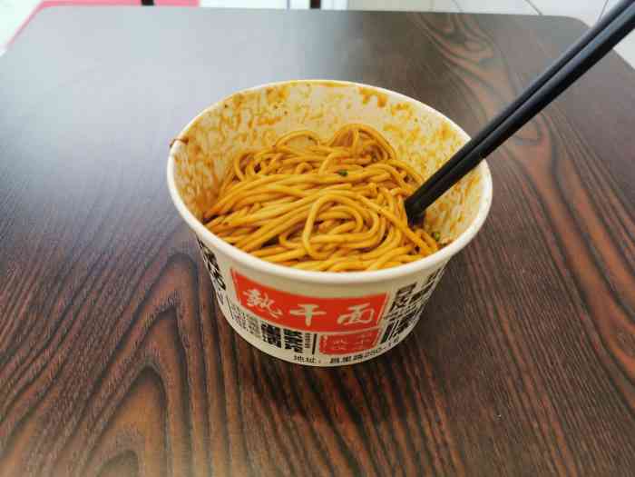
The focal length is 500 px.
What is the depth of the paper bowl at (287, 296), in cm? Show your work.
Endpoints: (166, 184), (493, 184)
Real span ≈ 17.2 cm
Span in pixels = 493 - 166 = 327 px
Distance from the camera = focal length × real span / span in pixels = 500 × 17.2 / 327 = 26.3 cm
